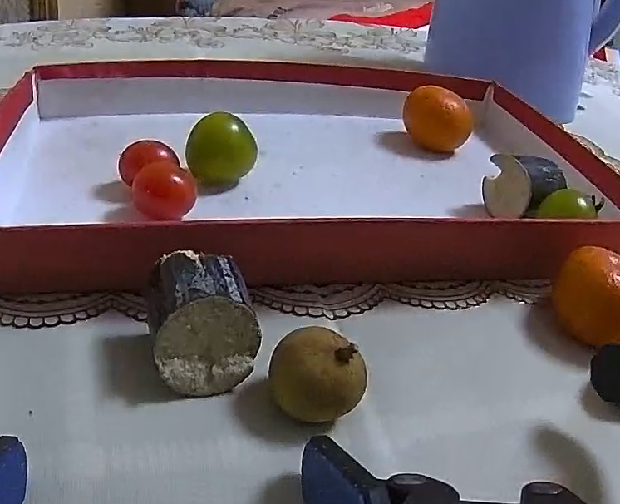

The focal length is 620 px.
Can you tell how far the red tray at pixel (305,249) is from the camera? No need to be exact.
228 millimetres.
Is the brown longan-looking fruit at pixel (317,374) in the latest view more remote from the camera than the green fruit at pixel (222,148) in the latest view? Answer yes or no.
No.
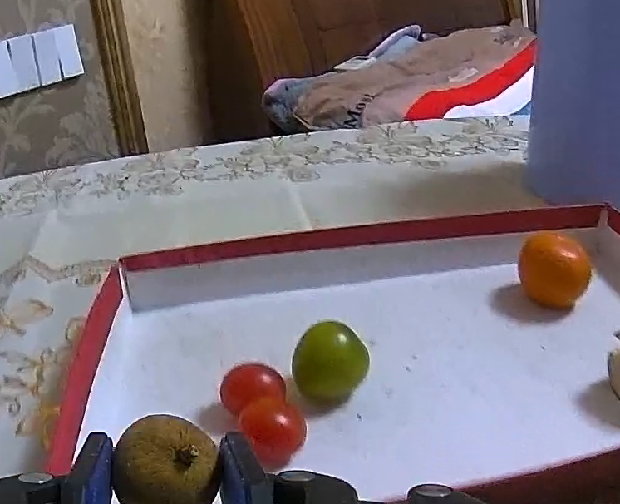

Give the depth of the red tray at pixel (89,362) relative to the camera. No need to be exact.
268 millimetres.
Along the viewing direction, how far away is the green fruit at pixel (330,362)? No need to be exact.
268 millimetres.
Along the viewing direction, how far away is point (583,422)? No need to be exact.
257 millimetres.
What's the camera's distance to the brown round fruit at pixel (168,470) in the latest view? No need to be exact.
130 millimetres.
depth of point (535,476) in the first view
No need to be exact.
179 millimetres.
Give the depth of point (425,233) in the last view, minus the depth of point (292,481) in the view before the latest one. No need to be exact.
206 millimetres.
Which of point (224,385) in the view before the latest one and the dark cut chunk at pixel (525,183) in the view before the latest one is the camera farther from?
The dark cut chunk at pixel (525,183) in the view before the latest one.
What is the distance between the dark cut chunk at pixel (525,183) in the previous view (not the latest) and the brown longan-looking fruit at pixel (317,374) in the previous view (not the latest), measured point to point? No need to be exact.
173 millimetres.
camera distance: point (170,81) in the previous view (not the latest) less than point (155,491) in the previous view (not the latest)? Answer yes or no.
No.
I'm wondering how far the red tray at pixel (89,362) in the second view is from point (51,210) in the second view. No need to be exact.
279 millimetres.
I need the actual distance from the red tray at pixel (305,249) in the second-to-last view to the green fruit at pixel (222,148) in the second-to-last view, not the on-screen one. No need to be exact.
89 millimetres.
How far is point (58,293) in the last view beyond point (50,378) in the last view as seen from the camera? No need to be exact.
83 millimetres.
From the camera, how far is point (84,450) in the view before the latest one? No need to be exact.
161 millimetres.
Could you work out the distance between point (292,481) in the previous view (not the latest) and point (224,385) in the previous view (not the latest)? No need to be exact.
40 millimetres.
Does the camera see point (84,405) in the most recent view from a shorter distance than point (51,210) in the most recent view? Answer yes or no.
Yes.
